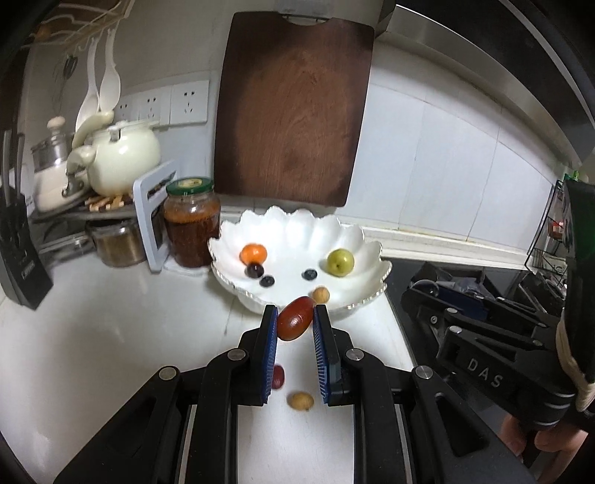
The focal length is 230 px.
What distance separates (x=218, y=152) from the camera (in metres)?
0.39

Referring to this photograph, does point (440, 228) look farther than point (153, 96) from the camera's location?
Yes

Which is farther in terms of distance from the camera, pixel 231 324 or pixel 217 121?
pixel 217 121

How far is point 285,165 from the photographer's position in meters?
0.41

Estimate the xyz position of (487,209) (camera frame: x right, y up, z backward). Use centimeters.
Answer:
(55.3, 12.5, -47.5)

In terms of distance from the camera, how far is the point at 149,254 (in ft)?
1.04

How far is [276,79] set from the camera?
12.57 inches

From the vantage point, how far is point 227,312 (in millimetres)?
313

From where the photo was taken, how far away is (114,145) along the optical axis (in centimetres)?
25.4

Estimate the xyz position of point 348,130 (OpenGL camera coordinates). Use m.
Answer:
(0.099, 0.225, -0.369)

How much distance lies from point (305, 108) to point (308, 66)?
8.7cm

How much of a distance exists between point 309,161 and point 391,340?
33.6cm

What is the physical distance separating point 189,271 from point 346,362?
359 millimetres

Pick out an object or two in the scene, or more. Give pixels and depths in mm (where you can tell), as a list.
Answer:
- white scalloped bowl (366, 256): 399 mm
- knife block (18, 260)
- teapot (123, 159): 274 mm
- brown cutting board (293, 111): 353 mm
- red oval fruit (294, 323): 115 mm
- tan fruit (301, 401): 196 mm

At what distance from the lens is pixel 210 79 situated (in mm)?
329

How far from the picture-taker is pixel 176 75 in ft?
1.03

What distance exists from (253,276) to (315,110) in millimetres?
310

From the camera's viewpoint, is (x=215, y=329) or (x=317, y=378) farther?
(x=215, y=329)
